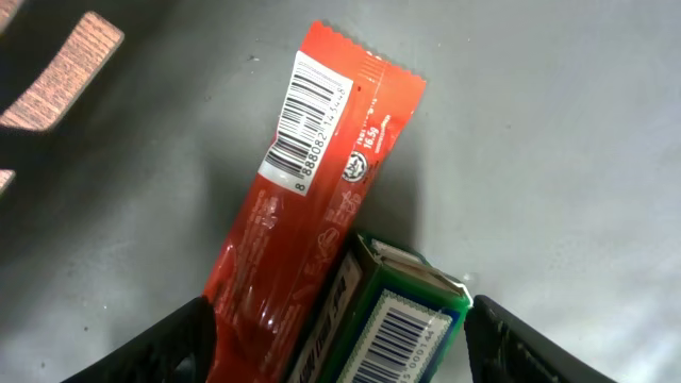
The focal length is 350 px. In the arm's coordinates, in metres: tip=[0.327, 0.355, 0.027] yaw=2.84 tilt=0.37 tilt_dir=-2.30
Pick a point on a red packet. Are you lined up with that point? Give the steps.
Red packet: pixel (353, 96)
Spot straight below the gripper: (337, 314)
Error right in the picture ≈ 0.005 m
Error up in the picture ≈ 0.060 m
Picture right, in the arm's axes = (cos(yaw), sin(yaw)) = (cos(2.84), sin(2.84)) = (-0.955, 0.297)
Picture up, in the arm's axes = (-sin(yaw), cos(yaw)) = (-0.297, -0.955)
Move = error right × picture right + error up × picture up = 0.005 × (-0.955, 0.297) + 0.060 × (-0.297, -0.955) = (-0.023, -0.056) m
Goal = tip + move = (0.327, 0.355) + (-0.023, -0.056) = (0.304, 0.299) m
Distance to move = √((-0.023)² + (-0.056)²) = 0.061 m
Lined up (within 0.02 m)? 0.061 ≥ 0.02, so no
